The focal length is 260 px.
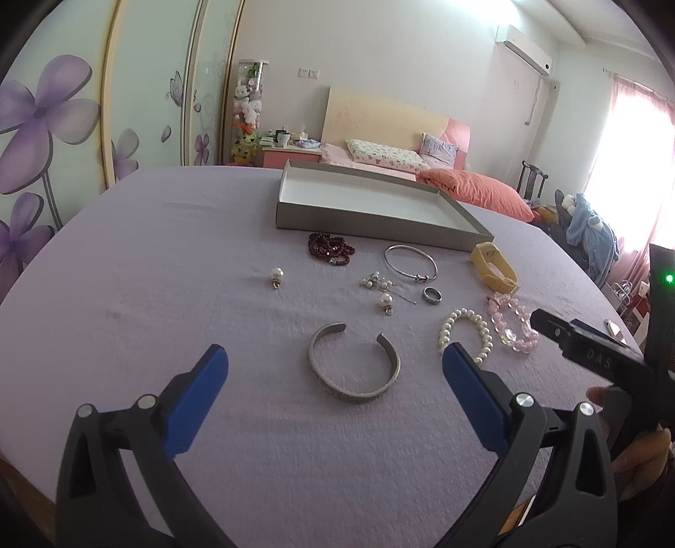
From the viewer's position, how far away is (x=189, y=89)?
3.229 ft

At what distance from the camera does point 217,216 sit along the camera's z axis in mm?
305

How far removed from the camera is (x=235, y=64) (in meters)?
1.476

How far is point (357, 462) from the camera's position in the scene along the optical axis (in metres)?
0.123

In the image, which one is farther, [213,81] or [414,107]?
[414,107]

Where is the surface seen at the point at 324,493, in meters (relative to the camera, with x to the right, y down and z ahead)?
(-0.006, 0.120, 0.105)

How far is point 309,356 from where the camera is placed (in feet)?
0.563

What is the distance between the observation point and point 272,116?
6.197ft

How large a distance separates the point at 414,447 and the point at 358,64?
97.90 inches

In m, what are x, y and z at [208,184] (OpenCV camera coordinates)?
(-0.215, -0.152, 0.381)

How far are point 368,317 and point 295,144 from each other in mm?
2007

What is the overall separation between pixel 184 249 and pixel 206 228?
48mm

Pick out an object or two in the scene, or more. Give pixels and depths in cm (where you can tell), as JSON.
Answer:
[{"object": "shallow grey box", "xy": [367, 219], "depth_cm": 30.9}, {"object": "silver cuff bangle", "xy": [353, 390]}]

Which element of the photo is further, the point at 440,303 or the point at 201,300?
the point at 440,303

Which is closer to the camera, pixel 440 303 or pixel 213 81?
pixel 440 303

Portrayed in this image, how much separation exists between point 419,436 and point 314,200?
0.343m

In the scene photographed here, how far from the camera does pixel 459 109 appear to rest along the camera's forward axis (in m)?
2.019

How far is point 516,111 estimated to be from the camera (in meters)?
2.015
